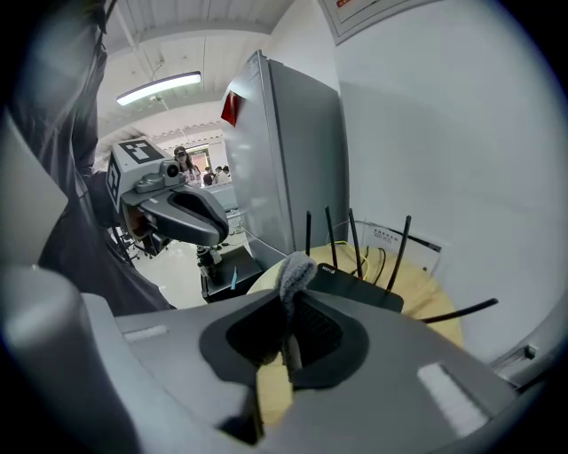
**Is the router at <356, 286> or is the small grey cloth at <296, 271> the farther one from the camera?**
I'd go with the router.

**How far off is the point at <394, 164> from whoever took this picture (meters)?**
Looks like 0.358 meters.

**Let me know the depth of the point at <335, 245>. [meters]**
Estimated at 0.541 meters.

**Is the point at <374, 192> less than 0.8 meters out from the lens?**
Yes.

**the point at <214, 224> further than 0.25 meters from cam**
No.

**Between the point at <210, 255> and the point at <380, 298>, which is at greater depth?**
It's the point at <210, 255>.

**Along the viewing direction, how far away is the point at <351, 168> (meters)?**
Around 0.522 meters.

